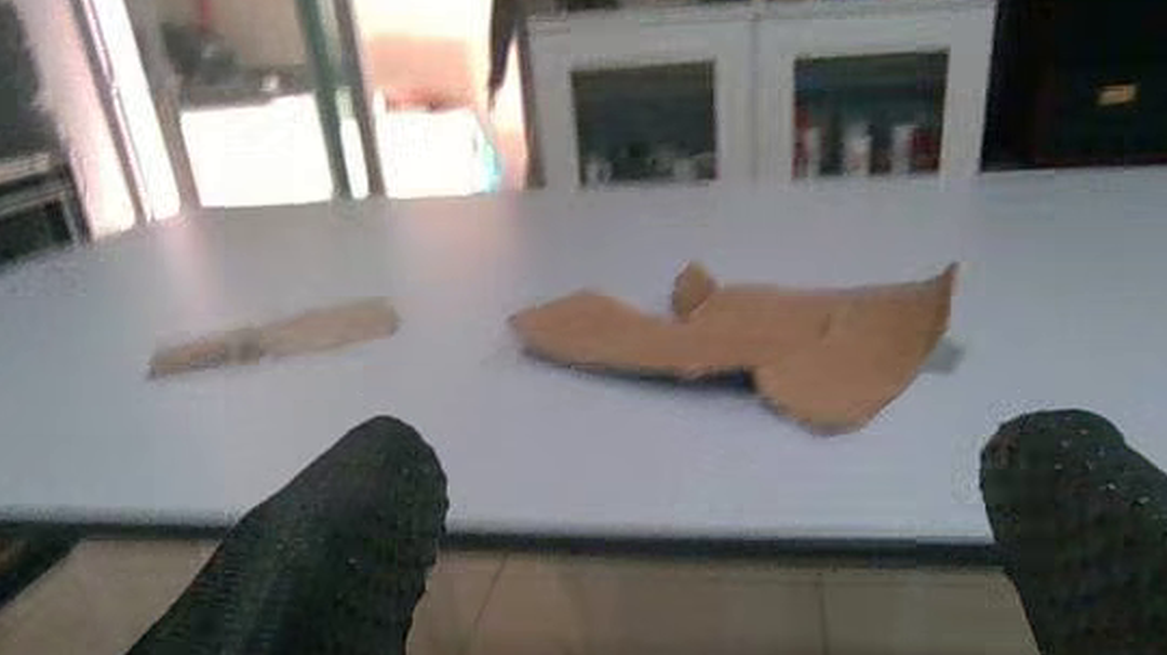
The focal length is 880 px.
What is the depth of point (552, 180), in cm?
135.3
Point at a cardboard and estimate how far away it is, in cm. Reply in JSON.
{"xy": [828, 355], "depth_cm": 44.2}
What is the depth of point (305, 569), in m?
0.070
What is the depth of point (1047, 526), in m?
0.089
